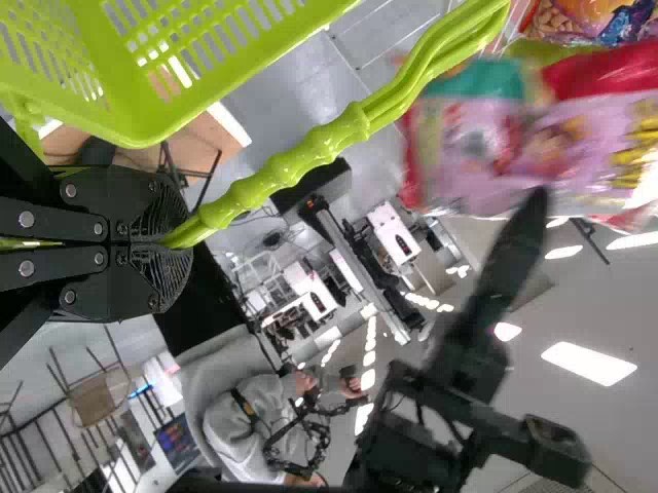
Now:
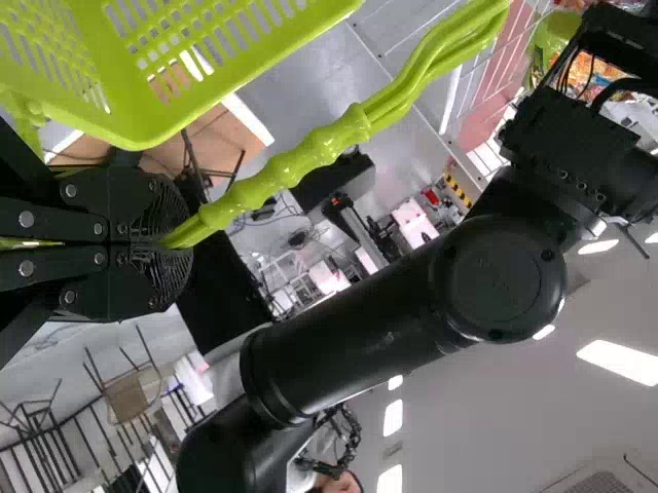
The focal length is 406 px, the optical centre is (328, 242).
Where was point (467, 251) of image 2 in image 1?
moved
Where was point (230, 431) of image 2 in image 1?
moved
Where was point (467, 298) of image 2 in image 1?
moved
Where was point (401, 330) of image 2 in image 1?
moved
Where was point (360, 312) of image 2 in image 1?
moved
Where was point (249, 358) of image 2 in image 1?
moved
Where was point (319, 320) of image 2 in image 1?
moved
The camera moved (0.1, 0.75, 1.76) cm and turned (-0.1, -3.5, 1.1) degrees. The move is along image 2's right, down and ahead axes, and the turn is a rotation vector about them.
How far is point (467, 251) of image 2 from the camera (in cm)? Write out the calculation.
Match in image 1: it moved, so can't triangulate
Depth: about 25.0 cm
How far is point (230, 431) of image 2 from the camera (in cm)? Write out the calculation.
Match in image 1: it moved, so can't triangulate
Depth: about 38.2 cm
